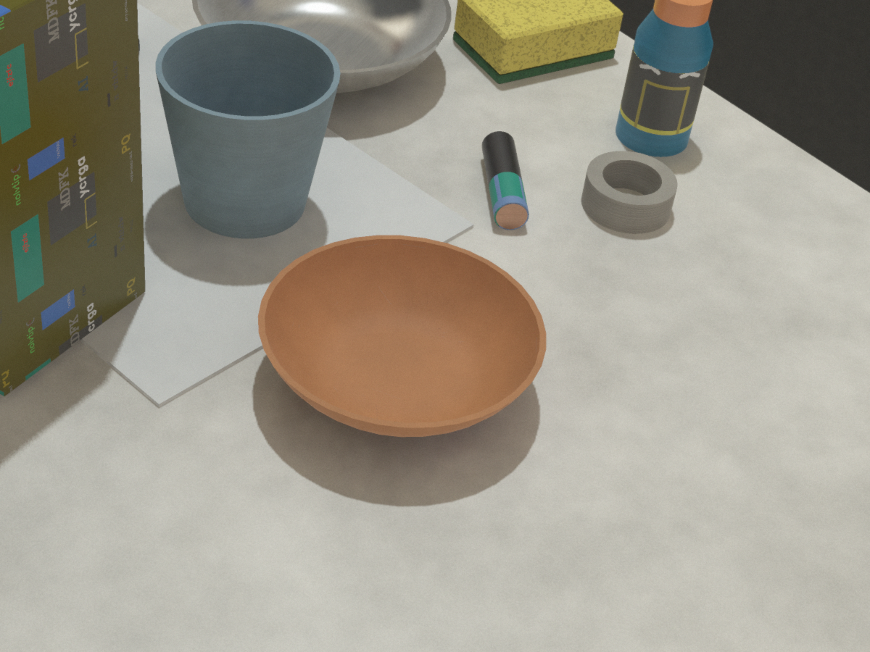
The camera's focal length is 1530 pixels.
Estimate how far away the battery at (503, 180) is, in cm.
81.0
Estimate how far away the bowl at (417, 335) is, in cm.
68.5
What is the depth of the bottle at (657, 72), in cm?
83.6
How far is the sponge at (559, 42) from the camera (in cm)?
92.8
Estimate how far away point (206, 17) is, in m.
0.875
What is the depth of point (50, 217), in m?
0.641
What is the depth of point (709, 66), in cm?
242.2
